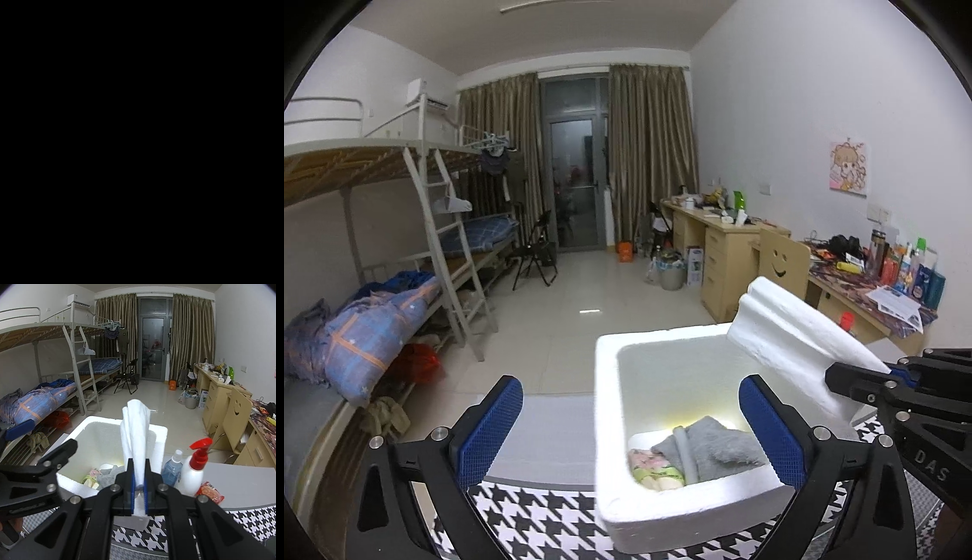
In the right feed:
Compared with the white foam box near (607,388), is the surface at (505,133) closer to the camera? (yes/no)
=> no
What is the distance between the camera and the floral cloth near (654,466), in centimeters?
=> roughly 22.0 centimeters
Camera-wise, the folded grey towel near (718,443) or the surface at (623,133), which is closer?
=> the folded grey towel near (718,443)
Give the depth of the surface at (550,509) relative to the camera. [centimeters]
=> roughly 21.7 centimeters
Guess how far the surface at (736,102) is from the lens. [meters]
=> roughly 1.944 meters
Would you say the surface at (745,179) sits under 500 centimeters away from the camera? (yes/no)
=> yes
